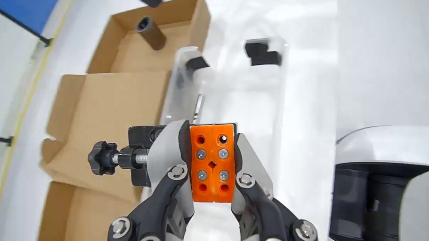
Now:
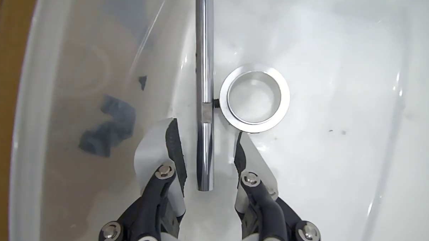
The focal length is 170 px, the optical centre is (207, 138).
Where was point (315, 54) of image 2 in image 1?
[239, 107]
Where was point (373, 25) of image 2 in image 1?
[262, 93]
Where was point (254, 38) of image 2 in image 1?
[218, 104]
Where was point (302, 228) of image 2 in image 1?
on the gripper
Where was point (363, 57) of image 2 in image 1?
[258, 105]
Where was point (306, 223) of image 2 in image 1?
on the gripper
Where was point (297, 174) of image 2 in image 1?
hidden
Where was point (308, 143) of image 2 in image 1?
hidden
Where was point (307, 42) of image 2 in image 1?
[236, 103]
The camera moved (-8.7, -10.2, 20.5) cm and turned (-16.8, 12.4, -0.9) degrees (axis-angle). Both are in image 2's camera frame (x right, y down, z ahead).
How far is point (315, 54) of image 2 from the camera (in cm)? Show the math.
Same point in image 1: (239, 107)
Lens distortion: too large to triangulate
Depth ≈ 12.4 cm
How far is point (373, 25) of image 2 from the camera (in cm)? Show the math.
Same point in image 1: (262, 93)
Lens distortion: too large to triangulate
Depth ≈ 11.9 cm
